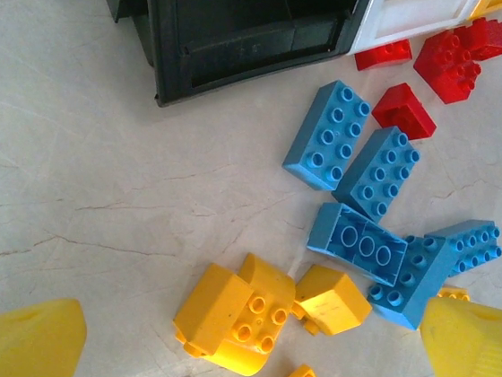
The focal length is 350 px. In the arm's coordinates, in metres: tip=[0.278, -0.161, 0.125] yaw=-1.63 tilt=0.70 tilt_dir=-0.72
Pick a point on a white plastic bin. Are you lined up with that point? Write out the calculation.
White plastic bin: pixel (415, 0)
Spot straight below the gripper: (159, 264)
Gap right in the picture ≈ 0.142 m
Gap up in the picture ≈ 0.158 m
Picture right, in the arm's axes = (cos(yaw), sin(yaw)) = (cos(-1.63), sin(-1.63)) = (-0.059, -0.998)
Picture up, in the arm's axes = (-sin(yaw), cos(yaw)) = (0.998, -0.059)
Move = gap right × picture right + gap up × picture up = 0.142 × (-0.059, -0.998) + 0.158 × (0.998, -0.059) = (0.149, -0.151) m
New position = tip + move = (0.278, -0.161) + (0.149, -0.151) = (0.427, -0.312) m
Distance to move = √(0.149² + (-0.151)²) = 0.212 m
Lined up (within 0.02 m)? 0.212 ≥ 0.02, so no
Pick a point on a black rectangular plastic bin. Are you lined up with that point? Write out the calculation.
Black rectangular plastic bin: pixel (216, 27)
Spot straight below the gripper: (159, 264)
Gap right in the picture ≈ 0.029 m
Gap up in the picture ≈ 0.135 m
Picture right, in the arm's axes = (cos(yaw), sin(yaw)) = (cos(-1.63), sin(-1.63)) = (-0.059, -0.998)
Picture up, in the arm's axes = (-sin(yaw), cos(yaw)) = (0.998, -0.059)
Move = gap right × picture right + gap up × picture up = 0.029 × (-0.059, -0.998) + 0.135 × (0.998, -0.059) = (0.133, -0.037) m
New position = tip + move = (0.278, -0.161) + (0.133, -0.037) = (0.411, -0.198) m
Distance to move = √(0.133² + (-0.037)²) = 0.138 m
Lined up (within 0.02 m)? 0.138 ≥ 0.02, so no
